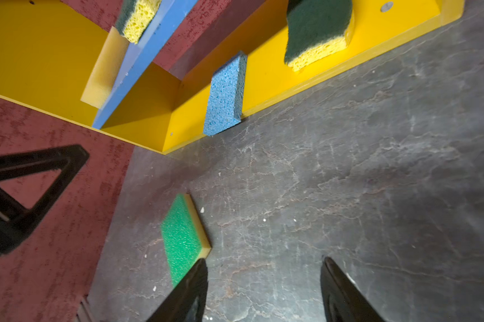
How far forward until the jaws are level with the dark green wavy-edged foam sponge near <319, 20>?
To be level with the dark green wavy-edged foam sponge near <319, 20>, the gripper must still advance 168 millimetres.
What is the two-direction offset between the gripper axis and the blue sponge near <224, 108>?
For a straight-on approach to the blue sponge near <224, 108>, shift the end effector 58 millimetres left and 31 millimetres up.
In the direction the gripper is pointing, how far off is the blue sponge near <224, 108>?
The axial distance from the jaws to the blue sponge near <224, 108> is 226 millimetres.
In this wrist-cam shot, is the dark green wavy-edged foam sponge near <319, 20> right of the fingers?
Yes.
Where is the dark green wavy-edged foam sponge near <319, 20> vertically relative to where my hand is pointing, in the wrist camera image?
The TCP, moving up or down in the tool frame to center on the dark green wavy-edged foam sponge near <319, 20>, needs to go 124 millimetres up.
